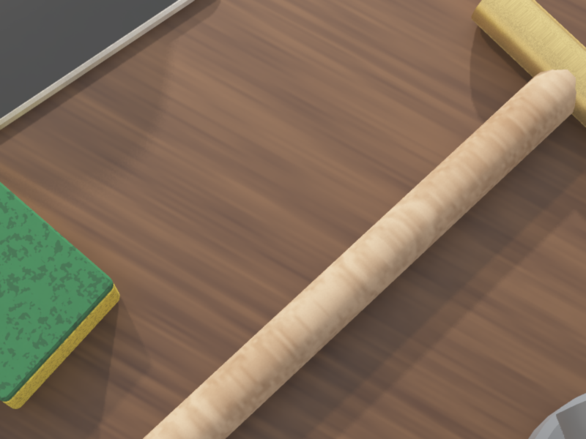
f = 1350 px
<question>How much distance separates the camera from the spot at pixel x=74, y=53?
A: 0.649 meters
B: 1.331 meters</question>
<answer>A</answer>
<question>Next, the distance between the spot at pixel x=176, y=299 and the spot at pixel x=224, y=254.
A: 0.009 meters
B: 0.016 meters
C: 0.031 meters</question>
<answer>C</answer>
<question>Could you work out the distance between the spot at pixel x=256, y=418 and the spot at pixel x=41, y=238?
A: 0.053 meters
B: 0.082 meters
C: 0.126 meters</question>
<answer>C</answer>
